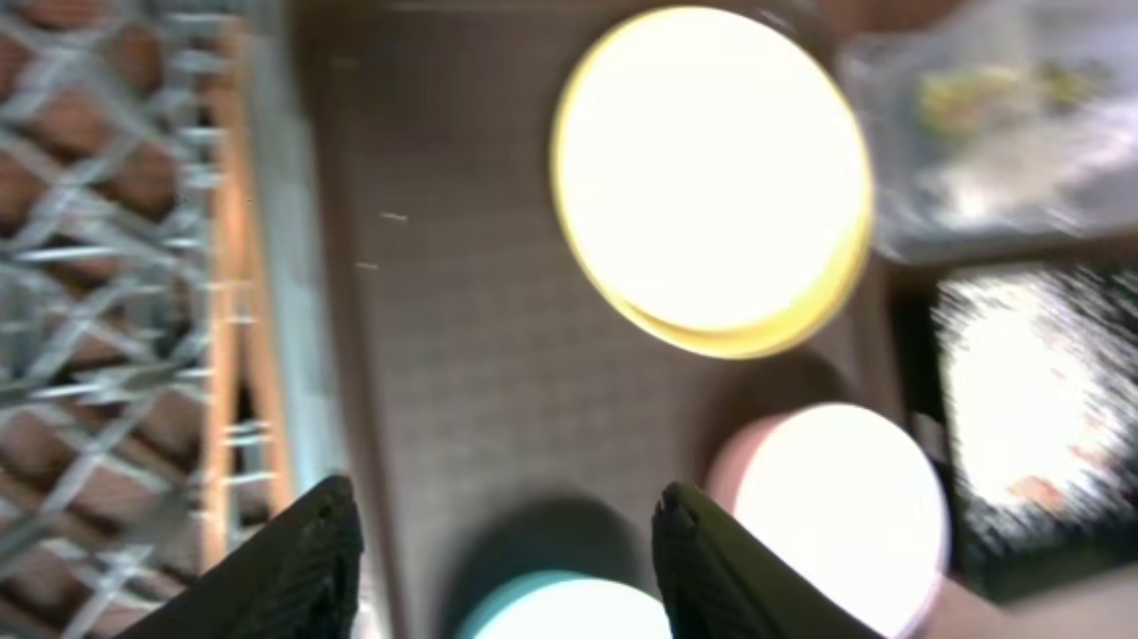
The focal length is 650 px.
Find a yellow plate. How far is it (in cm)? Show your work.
Position in the image: (713, 184)
Endpoints: (712, 8), (712, 355)
Apparent size = 355 − 8 = 347 px
Physical size ≈ 18.7 cm
Distance = focal length × physical size ÷ apparent size = 650 × 18.7 ÷ 347 = 35.0 cm
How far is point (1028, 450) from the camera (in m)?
0.405
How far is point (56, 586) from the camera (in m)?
0.258
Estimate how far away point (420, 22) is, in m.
0.319
